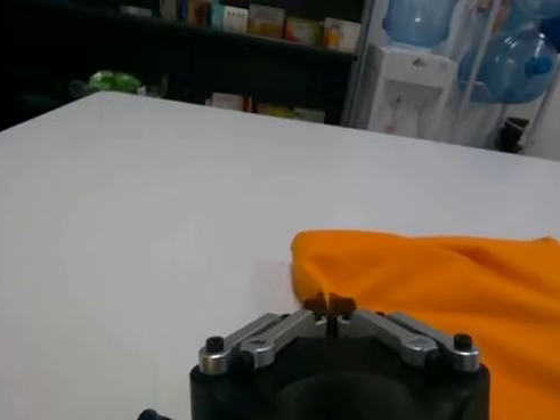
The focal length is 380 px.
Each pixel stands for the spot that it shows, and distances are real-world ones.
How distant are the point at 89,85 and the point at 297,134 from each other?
4.379ft

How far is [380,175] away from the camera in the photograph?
47.2 cm

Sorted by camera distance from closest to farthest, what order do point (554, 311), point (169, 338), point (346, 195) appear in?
1. point (169, 338)
2. point (554, 311)
3. point (346, 195)

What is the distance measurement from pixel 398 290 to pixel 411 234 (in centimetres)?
10.8

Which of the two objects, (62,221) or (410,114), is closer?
(62,221)

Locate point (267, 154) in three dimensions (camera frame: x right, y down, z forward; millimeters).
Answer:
(-15, -71, 488)

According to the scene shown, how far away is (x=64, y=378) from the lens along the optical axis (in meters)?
0.188

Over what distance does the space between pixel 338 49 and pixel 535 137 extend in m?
1.183

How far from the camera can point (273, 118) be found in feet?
2.091

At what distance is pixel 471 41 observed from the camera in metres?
1.544

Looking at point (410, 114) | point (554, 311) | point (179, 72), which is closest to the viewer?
point (554, 311)

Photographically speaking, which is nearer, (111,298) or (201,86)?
(111,298)

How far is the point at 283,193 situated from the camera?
39.2 centimetres

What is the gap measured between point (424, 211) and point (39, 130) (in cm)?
45.3

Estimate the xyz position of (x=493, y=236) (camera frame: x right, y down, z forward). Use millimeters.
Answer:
(217, 27, 363)

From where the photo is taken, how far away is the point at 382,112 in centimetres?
147.8

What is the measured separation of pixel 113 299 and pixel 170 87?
172.8cm

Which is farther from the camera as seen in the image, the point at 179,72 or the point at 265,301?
the point at 179,72

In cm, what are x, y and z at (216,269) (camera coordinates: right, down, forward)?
(-4.5, 4.3, 27.2)

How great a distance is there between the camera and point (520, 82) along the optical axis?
1.332 m

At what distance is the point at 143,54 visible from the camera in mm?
1738

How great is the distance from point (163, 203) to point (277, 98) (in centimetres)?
154.0

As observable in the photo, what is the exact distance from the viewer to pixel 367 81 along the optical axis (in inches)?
60.59
